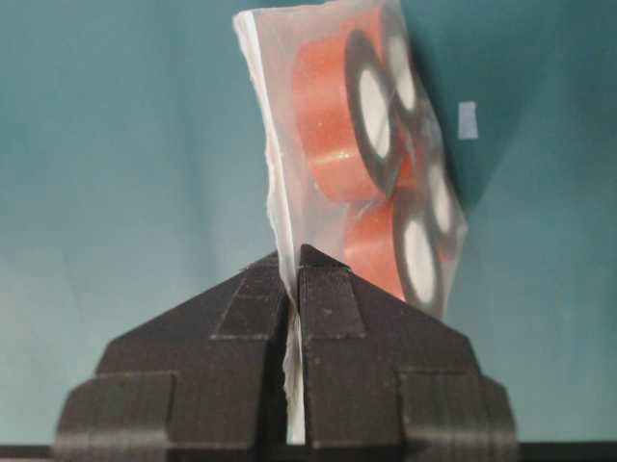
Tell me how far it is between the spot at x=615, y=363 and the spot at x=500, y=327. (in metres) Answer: It comes to 0.063 m.
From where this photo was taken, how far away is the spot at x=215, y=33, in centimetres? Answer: 31.7 cm or so.
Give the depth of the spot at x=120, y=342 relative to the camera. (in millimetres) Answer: I'd estimate 89 mm.
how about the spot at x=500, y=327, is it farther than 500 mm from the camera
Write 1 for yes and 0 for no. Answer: 0
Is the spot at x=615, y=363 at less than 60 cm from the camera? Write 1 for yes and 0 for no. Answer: 1
